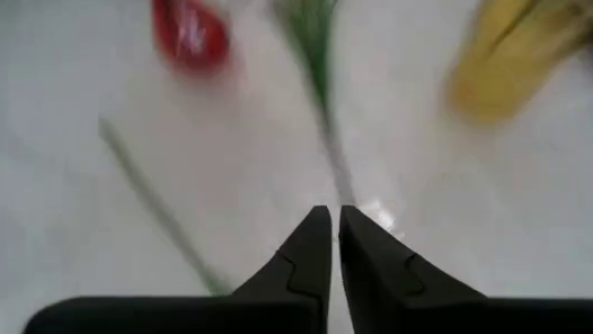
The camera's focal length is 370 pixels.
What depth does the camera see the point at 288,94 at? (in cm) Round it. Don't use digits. Thirty-four centimetres.
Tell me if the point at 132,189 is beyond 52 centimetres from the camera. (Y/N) N.
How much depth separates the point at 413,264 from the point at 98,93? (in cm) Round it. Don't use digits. Thirty centimetres.
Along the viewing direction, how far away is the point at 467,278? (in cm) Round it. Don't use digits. Twenty-six centimetres.
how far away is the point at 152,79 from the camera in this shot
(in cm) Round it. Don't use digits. Thirty-six centimetres.
